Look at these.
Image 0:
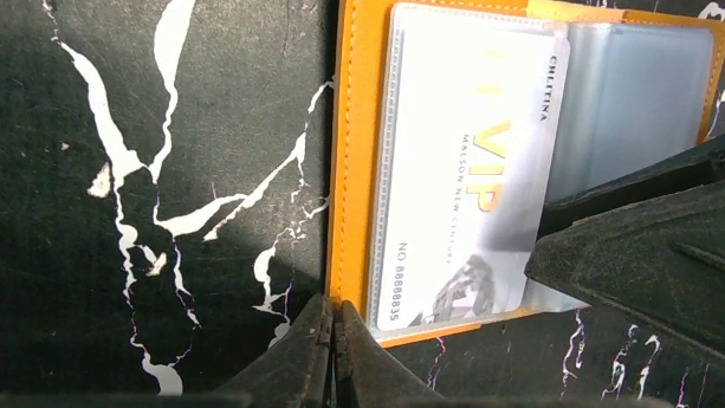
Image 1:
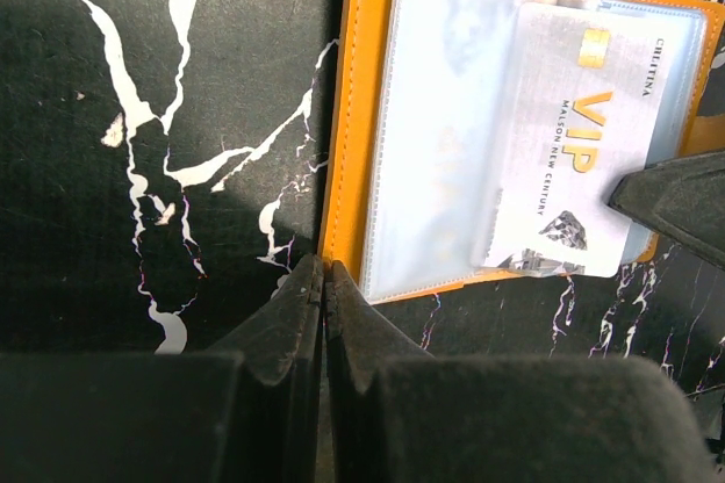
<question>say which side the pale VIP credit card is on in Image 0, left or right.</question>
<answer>right</answer>
